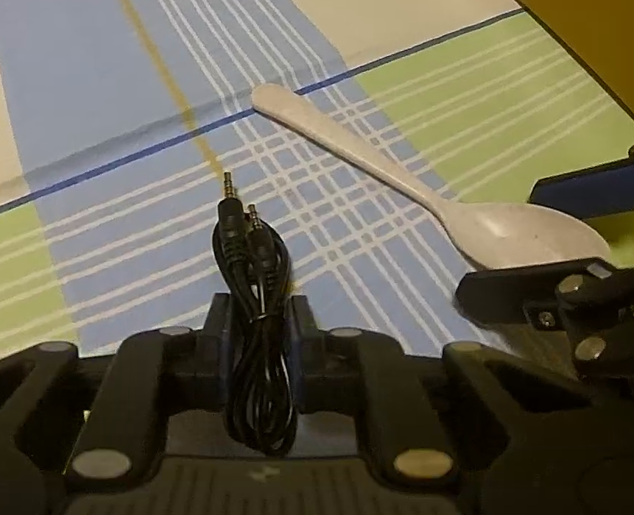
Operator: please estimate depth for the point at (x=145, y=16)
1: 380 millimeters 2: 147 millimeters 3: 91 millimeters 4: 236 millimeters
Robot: 4
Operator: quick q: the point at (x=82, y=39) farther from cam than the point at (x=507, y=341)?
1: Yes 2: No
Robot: 1
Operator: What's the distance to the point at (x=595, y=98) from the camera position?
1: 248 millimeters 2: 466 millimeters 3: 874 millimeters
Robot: 1
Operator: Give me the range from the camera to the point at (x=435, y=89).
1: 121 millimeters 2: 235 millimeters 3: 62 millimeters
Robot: 2
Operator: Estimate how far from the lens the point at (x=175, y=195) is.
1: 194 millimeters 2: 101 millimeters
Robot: 1
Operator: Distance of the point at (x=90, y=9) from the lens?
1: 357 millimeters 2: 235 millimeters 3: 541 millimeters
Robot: 2
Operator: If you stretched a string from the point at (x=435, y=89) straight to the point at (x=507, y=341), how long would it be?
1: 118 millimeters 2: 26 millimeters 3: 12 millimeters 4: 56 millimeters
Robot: 1
